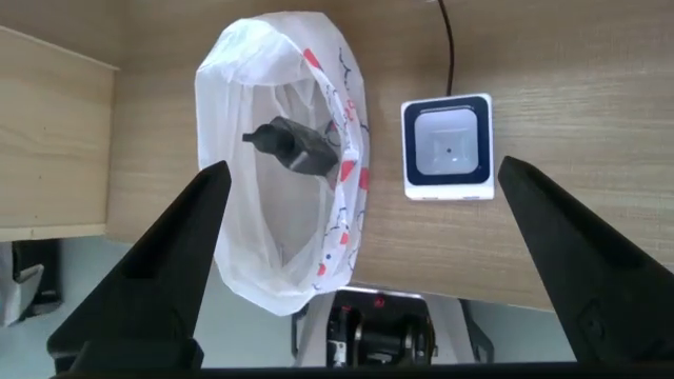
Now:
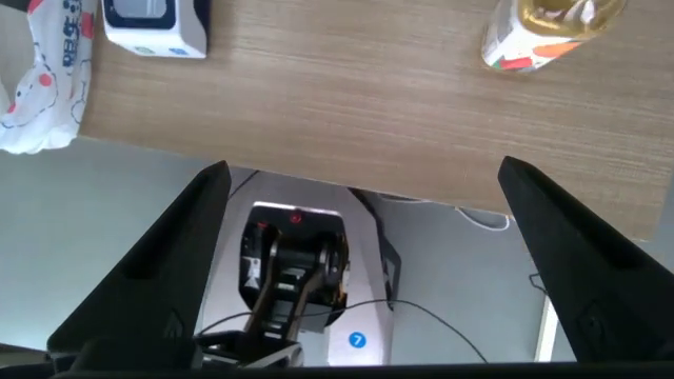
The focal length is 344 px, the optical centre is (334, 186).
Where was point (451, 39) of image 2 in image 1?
out of view
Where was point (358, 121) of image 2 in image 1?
out of view
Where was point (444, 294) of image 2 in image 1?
out of view
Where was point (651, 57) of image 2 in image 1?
out of view
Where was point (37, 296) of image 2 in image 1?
out of view
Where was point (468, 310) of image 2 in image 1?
out of view
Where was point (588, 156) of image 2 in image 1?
out of view
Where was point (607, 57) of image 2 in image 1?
out of view
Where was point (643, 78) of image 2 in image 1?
out of view
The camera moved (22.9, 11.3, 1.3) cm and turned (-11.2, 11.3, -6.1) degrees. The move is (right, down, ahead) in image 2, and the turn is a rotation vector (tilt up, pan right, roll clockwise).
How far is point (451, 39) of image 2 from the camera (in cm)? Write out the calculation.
In image 1: out of view, so can't triangulate
Depth ≈ 34.3 cm
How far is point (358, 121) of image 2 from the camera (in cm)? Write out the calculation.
In image 1: out of view, so can't triangulate
Depth ≈ 36.7 cm
